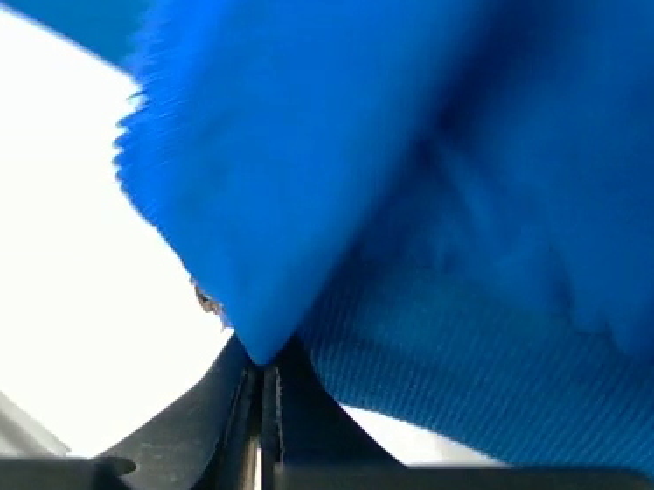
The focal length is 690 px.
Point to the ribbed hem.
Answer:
(560, 412)

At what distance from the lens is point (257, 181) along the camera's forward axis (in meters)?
0.116

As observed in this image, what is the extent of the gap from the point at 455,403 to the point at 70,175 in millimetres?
170

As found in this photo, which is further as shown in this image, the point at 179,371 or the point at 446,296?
the point at 179,371

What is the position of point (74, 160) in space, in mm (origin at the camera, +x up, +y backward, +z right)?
(30, -243, -91)

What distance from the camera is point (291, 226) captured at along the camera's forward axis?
0.117 m

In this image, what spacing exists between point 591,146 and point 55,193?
0.646ft

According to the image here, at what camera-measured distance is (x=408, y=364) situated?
0.456 ft

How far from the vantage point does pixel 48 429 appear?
0.993ft

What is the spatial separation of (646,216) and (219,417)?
0.087 meters

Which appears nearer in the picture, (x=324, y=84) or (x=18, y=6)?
(x=324, y=84)

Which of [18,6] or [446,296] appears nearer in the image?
[446,296]

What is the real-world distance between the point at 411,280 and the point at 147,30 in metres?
0.124

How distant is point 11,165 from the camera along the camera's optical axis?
26.2 centimetres

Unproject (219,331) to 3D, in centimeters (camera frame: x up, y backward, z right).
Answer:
(-2.9, -23.1, -3.7)

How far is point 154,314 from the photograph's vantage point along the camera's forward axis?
0.803 feet

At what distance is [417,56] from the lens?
11.7cm

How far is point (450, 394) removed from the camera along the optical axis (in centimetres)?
14.1
